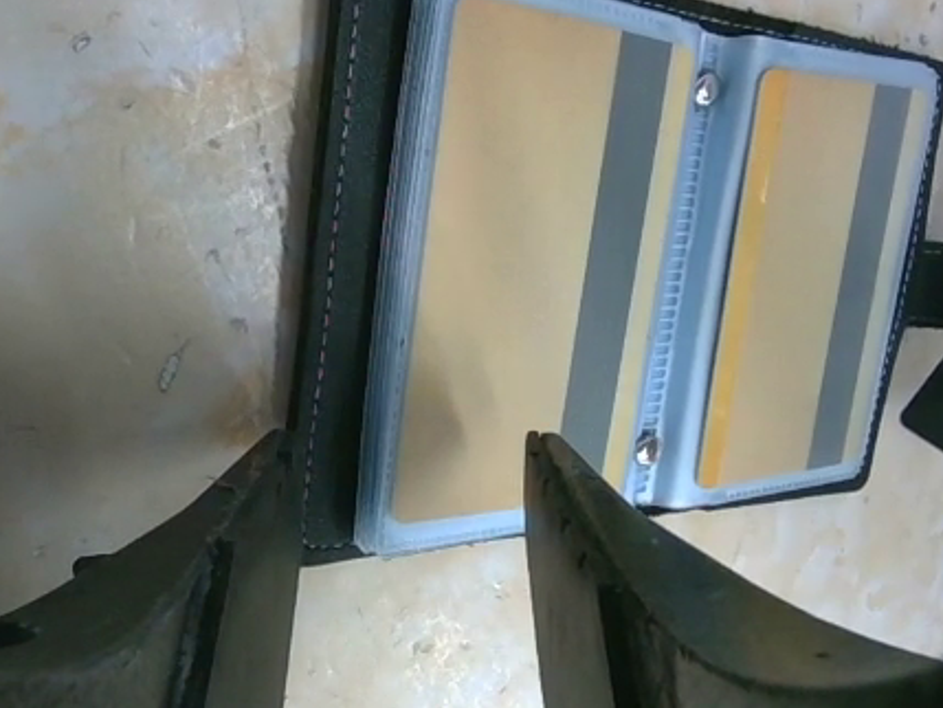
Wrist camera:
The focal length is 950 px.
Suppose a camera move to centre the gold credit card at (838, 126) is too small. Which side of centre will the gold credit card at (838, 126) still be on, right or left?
Right

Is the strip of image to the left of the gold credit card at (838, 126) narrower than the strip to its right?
No

